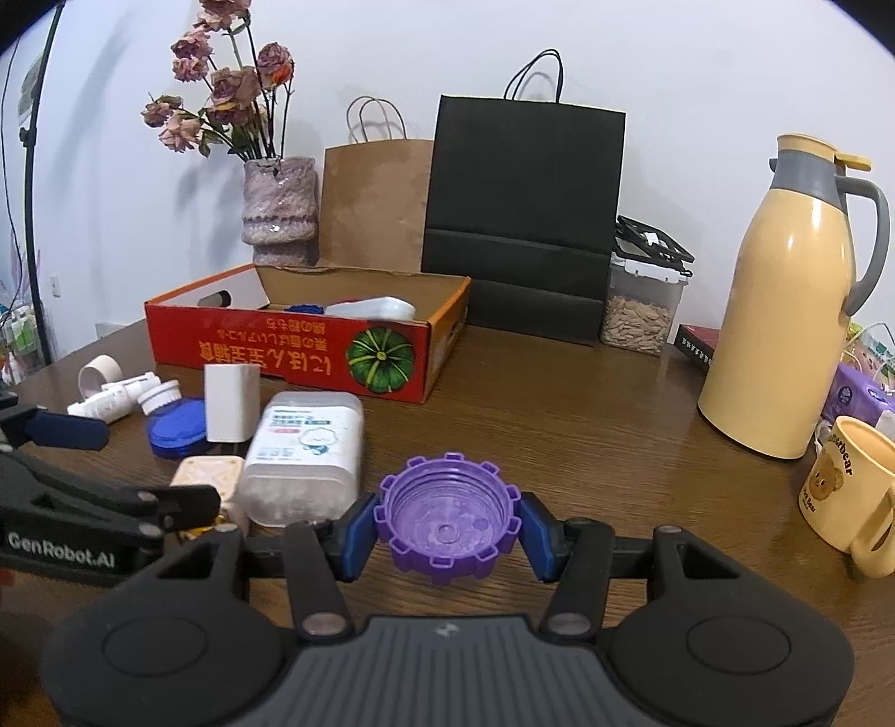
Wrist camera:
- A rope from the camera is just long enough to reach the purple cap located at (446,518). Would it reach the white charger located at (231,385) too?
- No
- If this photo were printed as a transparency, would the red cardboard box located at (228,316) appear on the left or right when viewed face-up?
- Left
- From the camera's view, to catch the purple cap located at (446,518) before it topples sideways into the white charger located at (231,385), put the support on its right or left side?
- Left
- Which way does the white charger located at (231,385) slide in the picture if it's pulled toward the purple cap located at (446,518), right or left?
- Right
